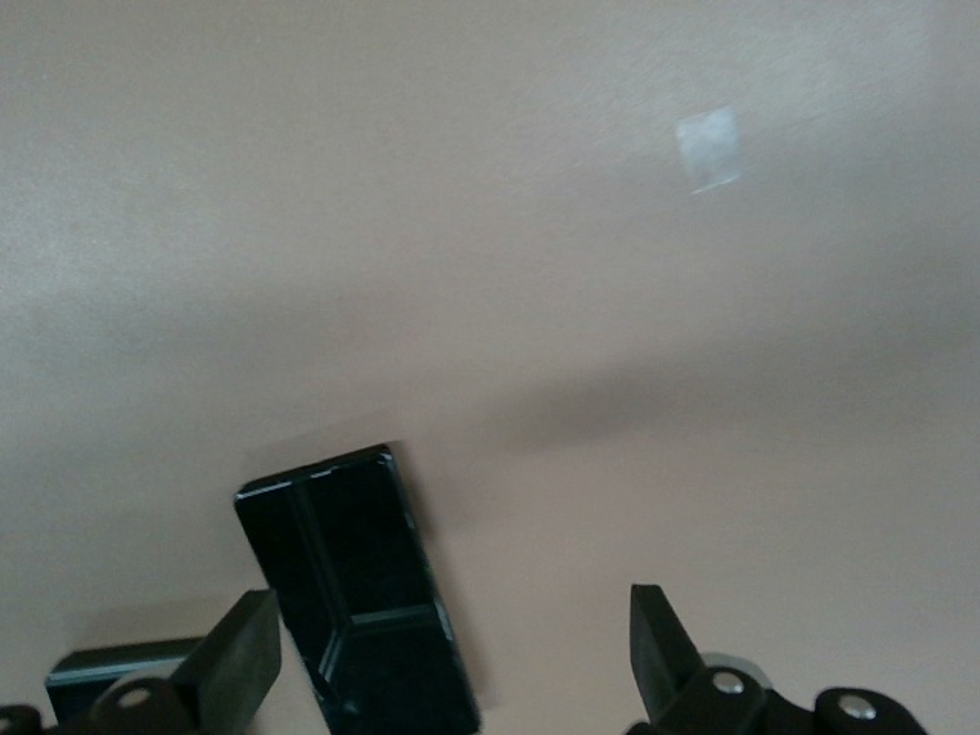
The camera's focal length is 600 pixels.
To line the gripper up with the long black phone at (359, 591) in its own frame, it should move 0.052 m to the left and 0.046 m down.
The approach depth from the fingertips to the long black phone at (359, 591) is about 0.101 m.
